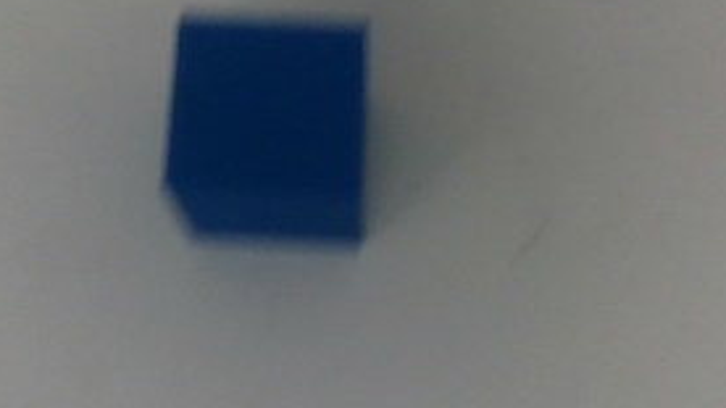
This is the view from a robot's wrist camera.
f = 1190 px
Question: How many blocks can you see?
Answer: Just one.

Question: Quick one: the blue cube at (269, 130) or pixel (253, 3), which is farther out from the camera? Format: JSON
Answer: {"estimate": "pixel (253, 3)"}

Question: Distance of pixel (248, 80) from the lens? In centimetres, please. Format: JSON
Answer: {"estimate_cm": 30.1}

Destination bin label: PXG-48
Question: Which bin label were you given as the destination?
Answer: PXG-48

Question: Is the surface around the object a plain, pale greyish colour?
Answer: Yes, the surface is a plain, pale grey.

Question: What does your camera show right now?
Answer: A slightly blurry blue cube sits on a plain, pale grey surface with a faint dark mark on it.

